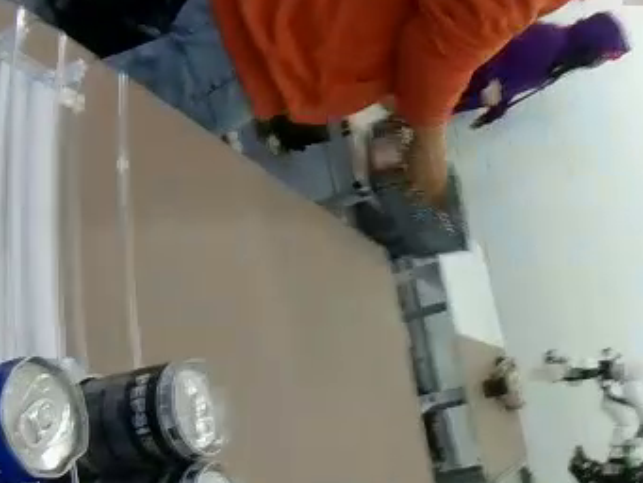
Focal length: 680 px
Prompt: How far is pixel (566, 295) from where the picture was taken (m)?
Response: 4.20 meters

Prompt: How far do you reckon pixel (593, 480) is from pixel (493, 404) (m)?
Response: 2.03 meters

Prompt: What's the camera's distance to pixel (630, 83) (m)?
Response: 4.31 meters

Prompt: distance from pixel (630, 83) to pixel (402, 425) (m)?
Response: 3.99 meters

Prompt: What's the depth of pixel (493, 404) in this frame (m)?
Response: 3.01 meters

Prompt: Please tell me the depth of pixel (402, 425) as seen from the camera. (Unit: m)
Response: 1.15 meters

